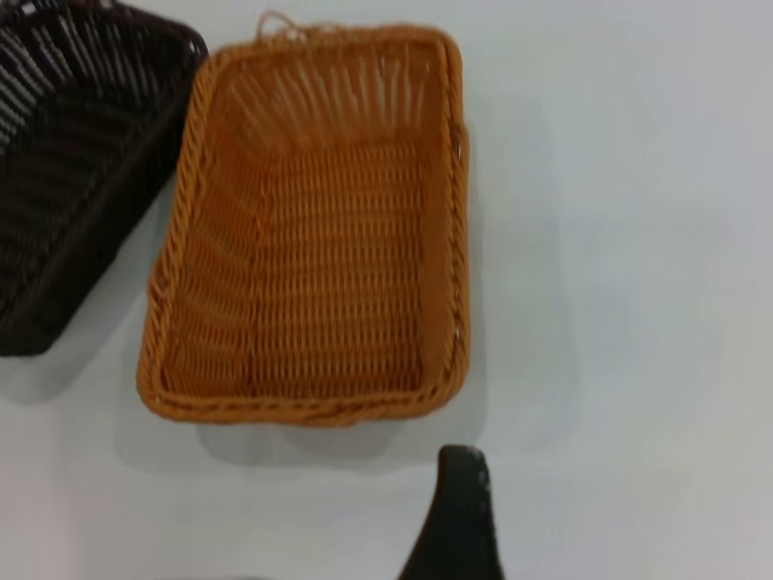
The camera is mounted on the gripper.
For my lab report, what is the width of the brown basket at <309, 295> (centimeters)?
18.7 cm
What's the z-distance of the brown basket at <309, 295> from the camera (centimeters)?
51.2 cm
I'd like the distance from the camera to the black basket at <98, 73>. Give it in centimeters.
63.2 cm
